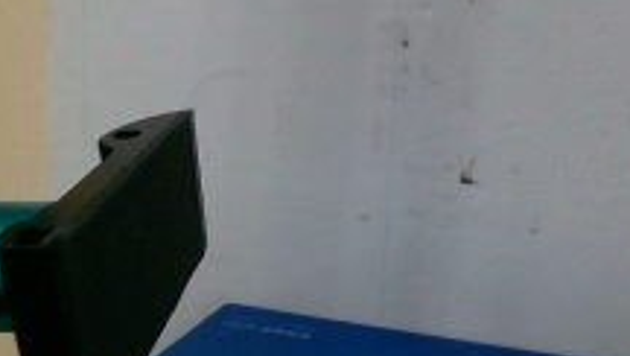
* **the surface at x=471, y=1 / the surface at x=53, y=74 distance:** 9.5 inches
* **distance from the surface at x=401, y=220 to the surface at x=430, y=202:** 0.7 inches
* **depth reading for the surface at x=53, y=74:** 15.0 inches
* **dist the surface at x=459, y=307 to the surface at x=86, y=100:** 9.4 inches
